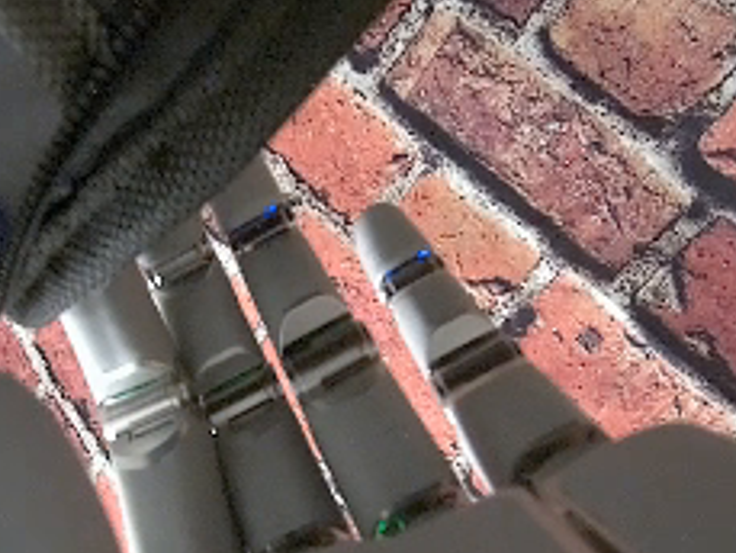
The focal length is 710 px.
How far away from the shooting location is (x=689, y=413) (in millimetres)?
418

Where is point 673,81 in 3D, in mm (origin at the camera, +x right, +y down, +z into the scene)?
(152, -89, 433)

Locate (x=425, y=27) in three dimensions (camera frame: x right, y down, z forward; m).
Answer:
(0.029, -0.135, 0.471)

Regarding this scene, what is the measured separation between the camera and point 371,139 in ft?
1.57

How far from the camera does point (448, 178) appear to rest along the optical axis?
0.46 m

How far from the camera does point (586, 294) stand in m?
0.43

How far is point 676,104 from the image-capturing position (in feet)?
1.42

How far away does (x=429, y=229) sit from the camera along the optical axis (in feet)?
1.51

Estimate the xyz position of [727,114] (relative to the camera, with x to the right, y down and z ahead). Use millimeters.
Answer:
(175, -72, 425)

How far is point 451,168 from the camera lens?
0.46 metres

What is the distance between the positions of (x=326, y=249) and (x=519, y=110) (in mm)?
134

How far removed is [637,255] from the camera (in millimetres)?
431

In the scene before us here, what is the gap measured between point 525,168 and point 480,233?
40 millimetres

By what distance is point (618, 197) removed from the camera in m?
0.43
